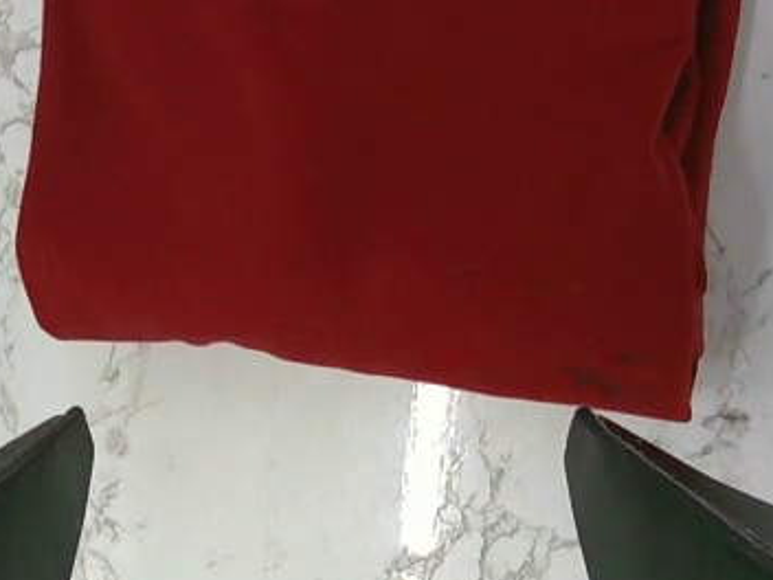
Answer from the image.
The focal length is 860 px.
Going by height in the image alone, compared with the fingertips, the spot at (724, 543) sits lower.
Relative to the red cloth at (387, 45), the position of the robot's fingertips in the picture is lower.
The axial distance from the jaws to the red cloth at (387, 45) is 14.7 centimeters.
